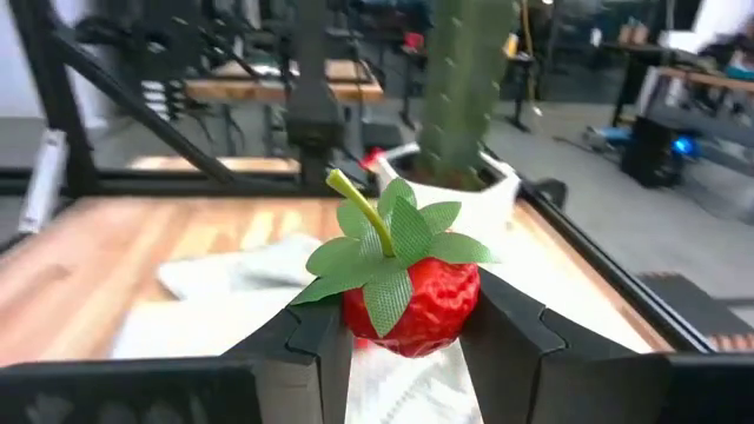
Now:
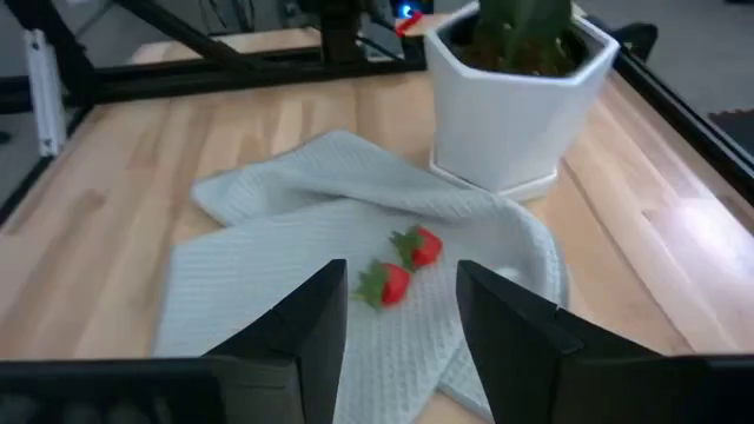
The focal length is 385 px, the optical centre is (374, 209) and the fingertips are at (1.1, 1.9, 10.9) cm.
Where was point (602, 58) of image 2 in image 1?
[504, 183]
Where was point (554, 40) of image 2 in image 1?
[471, 170]
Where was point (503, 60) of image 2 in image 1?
[434, 179]
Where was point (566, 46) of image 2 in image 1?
[484, 178]
